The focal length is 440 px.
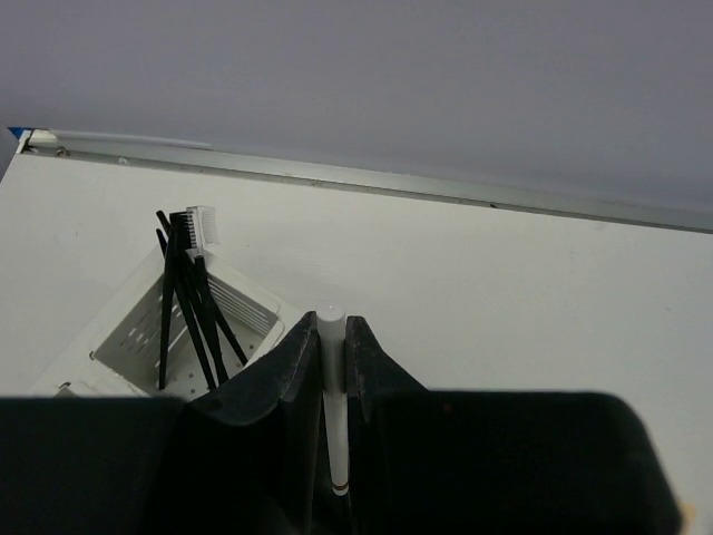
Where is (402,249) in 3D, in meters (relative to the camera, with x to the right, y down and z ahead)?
(0.049, -0.024, 0.422)

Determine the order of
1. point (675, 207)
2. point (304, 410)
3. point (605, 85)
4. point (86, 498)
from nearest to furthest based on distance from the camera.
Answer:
point (86, 498) → point (304, 410) → point (605, 85) → point (675, 207)

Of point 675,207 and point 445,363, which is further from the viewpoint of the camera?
point 675,207

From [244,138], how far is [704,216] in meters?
0.502

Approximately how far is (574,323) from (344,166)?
276 millimetres

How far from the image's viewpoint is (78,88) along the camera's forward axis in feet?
1.312

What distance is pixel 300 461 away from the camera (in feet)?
0.302

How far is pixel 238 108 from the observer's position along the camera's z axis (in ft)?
1.330

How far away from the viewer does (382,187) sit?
452mm

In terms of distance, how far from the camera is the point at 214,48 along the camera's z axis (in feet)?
1.128

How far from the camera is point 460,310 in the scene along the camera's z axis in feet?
1.315

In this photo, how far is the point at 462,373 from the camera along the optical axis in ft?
1.237

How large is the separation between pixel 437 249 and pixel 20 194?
0.407 metres

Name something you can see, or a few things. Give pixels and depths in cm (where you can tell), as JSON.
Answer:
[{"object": "metal rail", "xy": [368, 182], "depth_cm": 45.4}, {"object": "white mesh box", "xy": [132, 340]}, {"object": "thin white pencil", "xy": [332, 436]}]

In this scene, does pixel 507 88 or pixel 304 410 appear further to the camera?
pixel 507 88

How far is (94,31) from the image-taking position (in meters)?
0.339

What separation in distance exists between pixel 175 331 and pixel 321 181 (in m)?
0.221

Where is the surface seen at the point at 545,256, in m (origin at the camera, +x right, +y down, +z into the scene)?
(0.191, -0.017, 0.429)
